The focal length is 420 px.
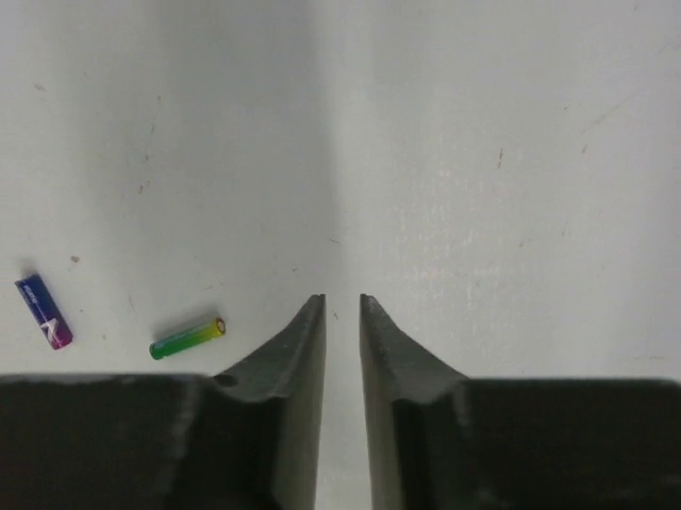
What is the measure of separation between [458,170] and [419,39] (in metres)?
0.06

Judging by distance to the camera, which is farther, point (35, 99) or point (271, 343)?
point (35, 99)

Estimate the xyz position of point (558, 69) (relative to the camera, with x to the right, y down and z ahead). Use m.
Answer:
(0.096, -0.085, 0.186)

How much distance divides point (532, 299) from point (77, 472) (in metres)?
0.22

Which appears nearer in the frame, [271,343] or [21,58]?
[271,343]

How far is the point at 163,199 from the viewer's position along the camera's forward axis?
8.28 inches

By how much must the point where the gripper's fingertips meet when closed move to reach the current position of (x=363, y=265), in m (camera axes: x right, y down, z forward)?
(0.011, -0.013, 0.067)

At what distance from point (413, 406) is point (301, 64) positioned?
18.2 centimetres

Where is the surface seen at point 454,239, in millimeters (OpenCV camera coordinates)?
(55, -9, 211)

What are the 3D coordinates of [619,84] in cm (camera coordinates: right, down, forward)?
(12.5, -7.9, 18.7)

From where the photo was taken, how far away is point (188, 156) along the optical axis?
0.668 ft

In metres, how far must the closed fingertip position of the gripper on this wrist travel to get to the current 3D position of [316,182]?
0.08

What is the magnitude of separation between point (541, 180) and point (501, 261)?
1.74 inches

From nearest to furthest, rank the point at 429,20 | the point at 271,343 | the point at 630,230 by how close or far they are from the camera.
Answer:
the point at 271,343 → the point at 429,20 → the point at 630,230

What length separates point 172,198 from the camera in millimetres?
210

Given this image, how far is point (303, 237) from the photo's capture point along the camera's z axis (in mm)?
213

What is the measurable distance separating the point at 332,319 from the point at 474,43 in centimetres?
15.0

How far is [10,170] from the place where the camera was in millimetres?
209

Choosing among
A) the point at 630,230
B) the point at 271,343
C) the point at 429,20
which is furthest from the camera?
the point at 630,230

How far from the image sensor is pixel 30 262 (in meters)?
0.22

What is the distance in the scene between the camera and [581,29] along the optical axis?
0.595 feet

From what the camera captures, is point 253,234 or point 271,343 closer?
point 271,343

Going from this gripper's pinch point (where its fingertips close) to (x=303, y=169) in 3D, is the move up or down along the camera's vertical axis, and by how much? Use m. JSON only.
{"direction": "up", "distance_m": 0.060}

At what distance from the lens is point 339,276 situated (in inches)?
8.61

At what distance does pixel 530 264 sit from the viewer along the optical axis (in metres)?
0.21

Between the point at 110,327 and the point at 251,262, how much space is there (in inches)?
3.65

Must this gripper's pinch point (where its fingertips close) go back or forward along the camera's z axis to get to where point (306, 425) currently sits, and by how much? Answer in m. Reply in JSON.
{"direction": "back", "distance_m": 0.070}
